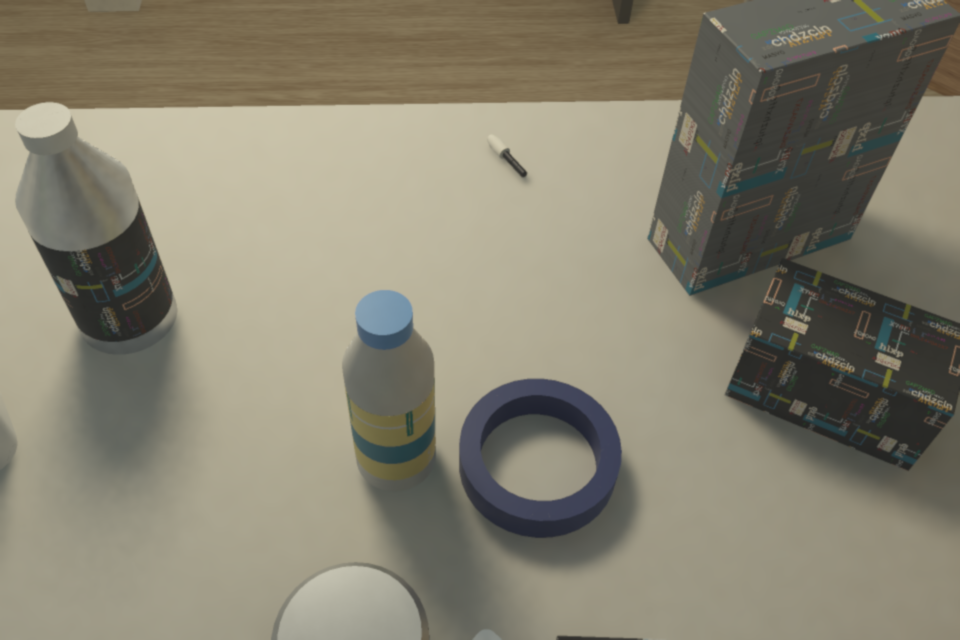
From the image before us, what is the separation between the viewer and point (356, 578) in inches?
20.63

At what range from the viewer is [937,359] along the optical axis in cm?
58.3

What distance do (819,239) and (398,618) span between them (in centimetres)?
43.0

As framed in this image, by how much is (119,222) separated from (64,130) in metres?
0.07

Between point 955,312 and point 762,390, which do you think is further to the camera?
point 955,312

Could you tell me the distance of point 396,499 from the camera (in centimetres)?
59.3

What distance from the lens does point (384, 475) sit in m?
0.58

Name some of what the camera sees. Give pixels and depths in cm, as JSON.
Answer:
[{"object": "plug", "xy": [505, 154], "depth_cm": 77.7}, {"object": "box", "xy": [850, 365], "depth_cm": 57.8}]

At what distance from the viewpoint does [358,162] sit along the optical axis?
778mm

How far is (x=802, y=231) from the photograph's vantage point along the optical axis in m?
0.70

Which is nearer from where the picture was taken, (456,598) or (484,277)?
(456,598)

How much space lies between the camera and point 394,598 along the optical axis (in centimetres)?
51.8

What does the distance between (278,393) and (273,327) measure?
57mm

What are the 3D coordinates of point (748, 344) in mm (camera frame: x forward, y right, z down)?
(599, 171, 16)

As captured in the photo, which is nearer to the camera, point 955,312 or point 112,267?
point 112,267

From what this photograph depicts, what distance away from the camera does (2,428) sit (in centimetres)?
58.7

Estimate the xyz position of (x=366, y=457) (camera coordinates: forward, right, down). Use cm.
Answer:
(57.1, -6.9, 8.4)

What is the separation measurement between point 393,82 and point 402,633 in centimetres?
191.7
